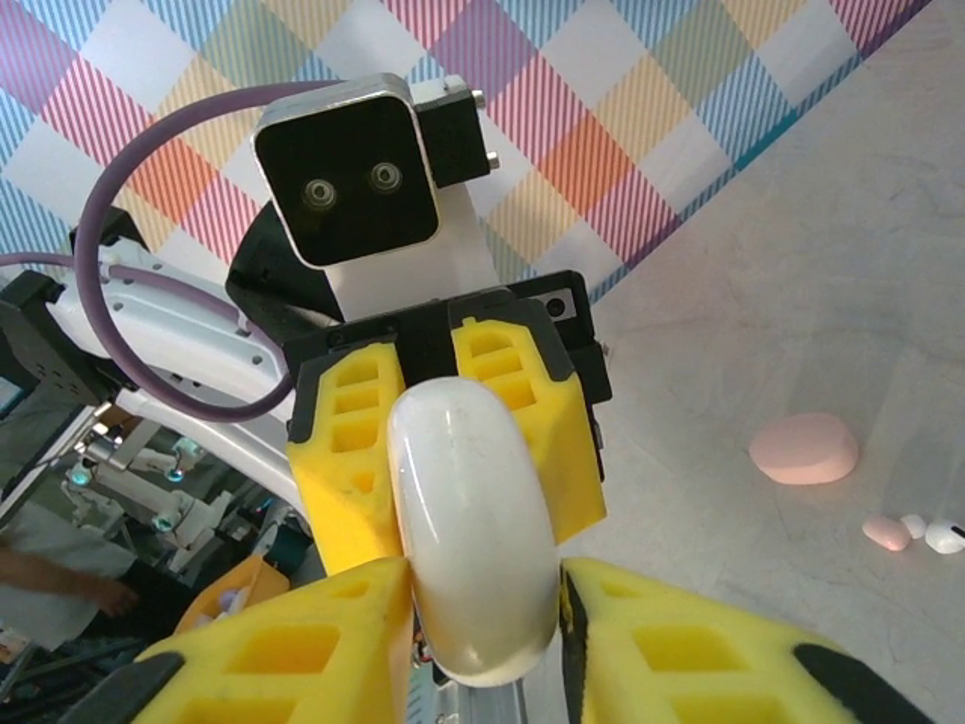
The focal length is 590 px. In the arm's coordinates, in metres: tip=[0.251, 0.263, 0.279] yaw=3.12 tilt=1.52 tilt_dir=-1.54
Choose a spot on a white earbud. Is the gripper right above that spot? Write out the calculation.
White earbud: pixel (946, 536)
Spot straight below the gripper: (484, 587)
Offset right in the picture ≈ 0.070 m
Offset up in the picture ≈ 0.141 m
Picture right, in the arm's axes = (cos(yaw), sin(yaw)) = (cos(3.12), sin(3.12)) = (-1.000, 0.022)
Picture up, in the arm's axes = (-sin(yaw), cos(yaw)) = (-0.022, -1.000)
Move = offset right × picture right + offset up × picture up = 0.070 × (-1.000, 0.022) + 0.141 × (-0.022, -1.000) = (-0.073, -0.139) m
New position = tip + move = (0.251, 0.263) + (-0.073, -0.139) = (0.178, 0.124) m
Distance to move = √((-0.073)² + (-0.139)²) = 0.157 m
Lined up (within 0.02 m)? 0.157 ≥ 0.02, so no
